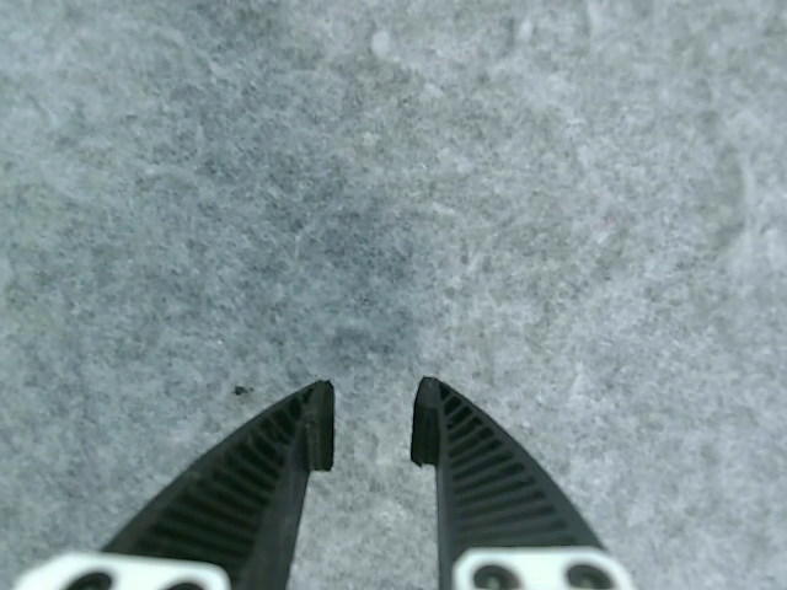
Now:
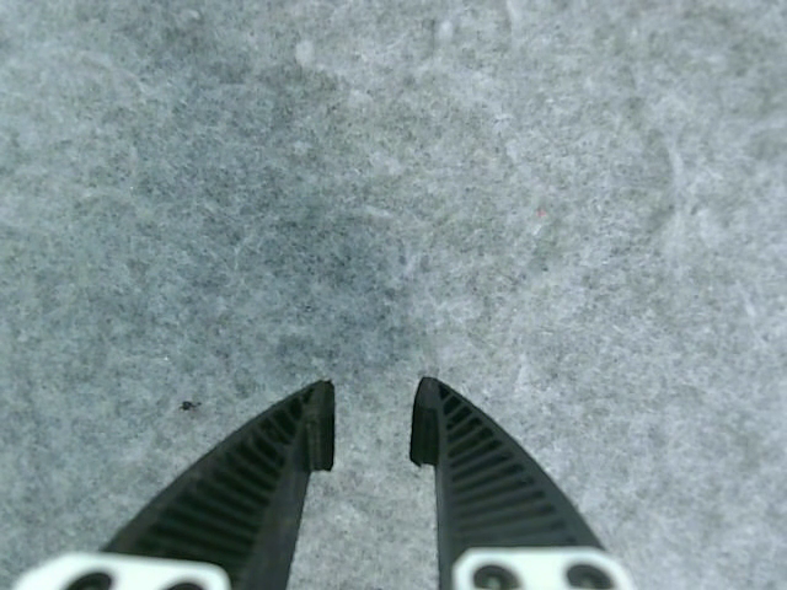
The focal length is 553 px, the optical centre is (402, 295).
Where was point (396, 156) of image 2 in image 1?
[465, 154]
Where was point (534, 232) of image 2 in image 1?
[599, 241]
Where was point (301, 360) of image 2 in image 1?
[356, 353]
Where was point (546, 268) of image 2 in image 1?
[609, 277]
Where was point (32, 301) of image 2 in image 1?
[88, 275]
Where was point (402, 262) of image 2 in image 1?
[464, 261]
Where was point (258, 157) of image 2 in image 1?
[325, 146]
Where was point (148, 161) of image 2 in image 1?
[213, 142]
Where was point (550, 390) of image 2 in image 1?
[604, 401]
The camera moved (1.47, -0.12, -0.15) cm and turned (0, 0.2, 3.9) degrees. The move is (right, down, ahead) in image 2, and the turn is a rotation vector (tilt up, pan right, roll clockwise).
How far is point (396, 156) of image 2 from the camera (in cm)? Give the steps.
In image 1: (465, 154)
Lens distortion: small
Corrected for the turn = (465, 154) rotated by (0, -0.2, -3.9) degrees = (453, 150)
Disparity in x = 453 − 396 = 57 px
Pixels from centre = 453 − 402 = 51 px
Depth = (focal length × move right − pixels from centre × move ahead) ÷ disparity = (553 × 1.47 − 51 × (-0.15)) ÷ 57 = (812.91 − (-7.65)) ÷ 57 = 820.56 ÷ 57 = 14.4 cm
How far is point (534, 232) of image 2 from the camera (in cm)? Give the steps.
In image 1: (599, 241)
Lens distortion: small
Corrected for the turn = (599, 241) rotated by (0, -0.2, -3.9) degrees = (593, 228)
Disparity in x = 593 − 534 = 59 px
Pixels from centre = 593 − 402 = 191 px
Depth = (focal length × move right − pixels from centre × move ahead) ÷ disparity = (553 × 1.47 − 191 × (-0.15)) ÷ 59 = (812.91 − (-28.65)) ÷ 59 = 841.56 ÷ 59 = 14.3 cm
